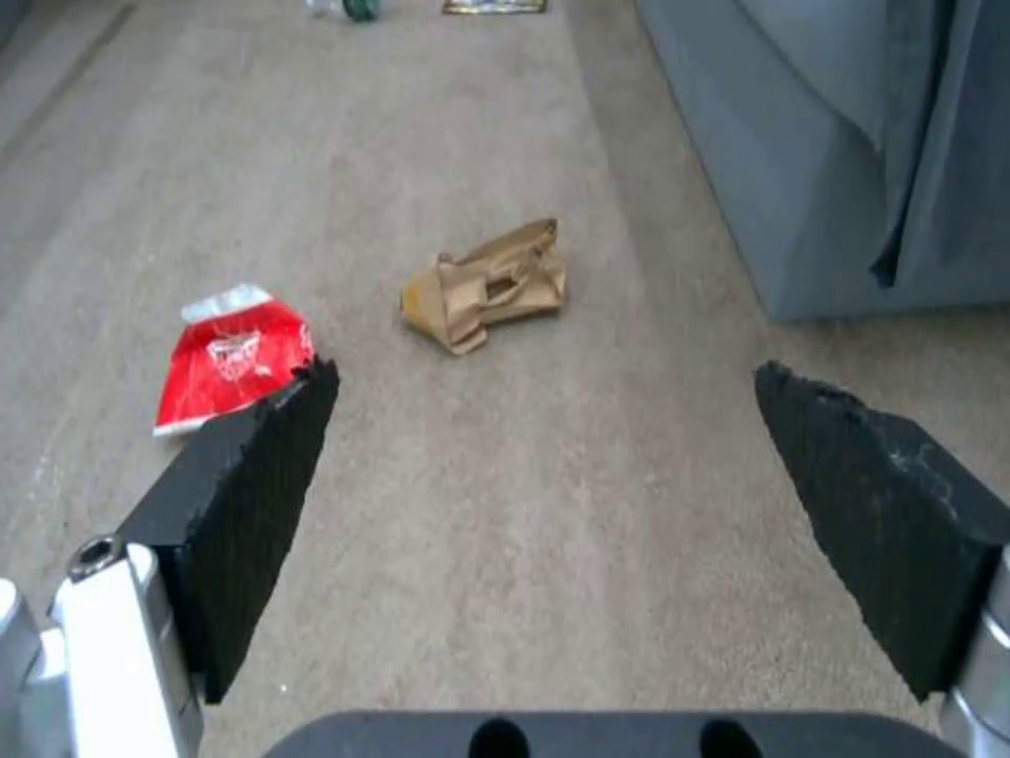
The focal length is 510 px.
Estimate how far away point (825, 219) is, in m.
0.432
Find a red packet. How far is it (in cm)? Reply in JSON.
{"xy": [231, 354], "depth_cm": 50.0}
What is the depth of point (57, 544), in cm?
45.0
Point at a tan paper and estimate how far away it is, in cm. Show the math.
Location: (489, 287)
Opposite edges: (404, 321), (563, 265)
Span in the image = sqrt((563 - 404)^2 + (321 - 265)^2) = 169 px
Physical span: about 17.1 cm
Distance = focal length * physical span / span in the image = 510 * 17.1 / 169 = 51.6 cm
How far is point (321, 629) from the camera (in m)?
0.395
